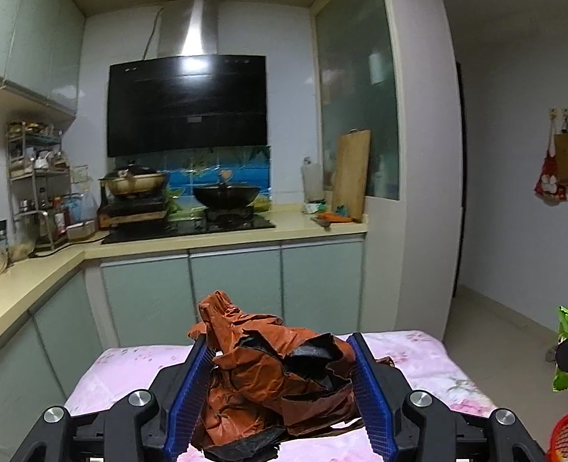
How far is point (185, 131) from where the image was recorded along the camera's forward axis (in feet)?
4.69

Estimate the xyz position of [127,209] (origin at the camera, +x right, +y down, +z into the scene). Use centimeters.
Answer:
(-64.6, -10.2, 114.1)

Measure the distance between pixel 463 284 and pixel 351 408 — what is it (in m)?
2.72

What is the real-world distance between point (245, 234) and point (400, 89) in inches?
31.76

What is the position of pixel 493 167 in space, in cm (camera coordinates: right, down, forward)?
(161.1, -54.4, 190.5)

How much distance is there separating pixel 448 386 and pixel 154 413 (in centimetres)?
47.8

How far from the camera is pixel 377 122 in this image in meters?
1.15

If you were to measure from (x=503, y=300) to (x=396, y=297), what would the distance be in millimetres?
1520

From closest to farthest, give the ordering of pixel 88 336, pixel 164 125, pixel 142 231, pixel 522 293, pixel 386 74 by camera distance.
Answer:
pixel 88 336
pixel 386 74
pixel 142 231
pixel 164 125
pixel 522 293

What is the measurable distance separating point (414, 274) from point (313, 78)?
127.4 cm

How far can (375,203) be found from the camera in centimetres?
120.9

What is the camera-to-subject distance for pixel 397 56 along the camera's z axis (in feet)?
3.04

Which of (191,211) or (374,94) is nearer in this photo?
(374,94)

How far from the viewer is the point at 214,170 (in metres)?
1.61

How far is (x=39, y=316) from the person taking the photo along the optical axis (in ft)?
1.97

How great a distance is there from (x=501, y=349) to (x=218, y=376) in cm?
205.0

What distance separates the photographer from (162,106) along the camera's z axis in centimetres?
136.4

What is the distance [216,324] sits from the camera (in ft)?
0.35

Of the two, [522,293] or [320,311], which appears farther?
[522,293]

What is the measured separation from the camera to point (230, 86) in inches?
56.76

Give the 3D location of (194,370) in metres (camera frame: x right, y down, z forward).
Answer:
(-0.027, 0.042, 0.082)

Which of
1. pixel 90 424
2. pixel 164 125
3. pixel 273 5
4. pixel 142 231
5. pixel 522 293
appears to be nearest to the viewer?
pixel 90 424

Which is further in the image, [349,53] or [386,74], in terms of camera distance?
[349,53]
